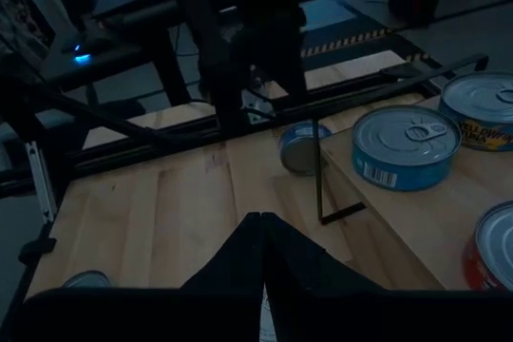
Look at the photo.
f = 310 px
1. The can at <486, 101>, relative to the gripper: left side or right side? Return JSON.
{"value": "right"}
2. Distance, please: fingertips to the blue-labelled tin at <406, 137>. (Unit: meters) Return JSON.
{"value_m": 0.237}
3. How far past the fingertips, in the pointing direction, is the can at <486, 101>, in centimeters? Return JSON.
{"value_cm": 19.0}
